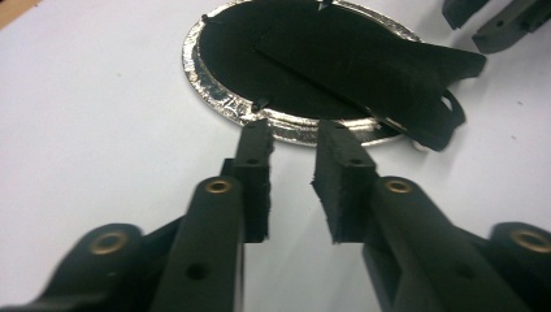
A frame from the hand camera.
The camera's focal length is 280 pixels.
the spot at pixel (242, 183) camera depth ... 3.2 in
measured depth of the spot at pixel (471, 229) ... 5.1 in
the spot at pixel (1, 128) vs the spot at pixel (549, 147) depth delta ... 2.0 in
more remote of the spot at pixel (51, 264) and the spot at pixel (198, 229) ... The spot at pixel (51, 264)
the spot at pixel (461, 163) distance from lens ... 5.7 in
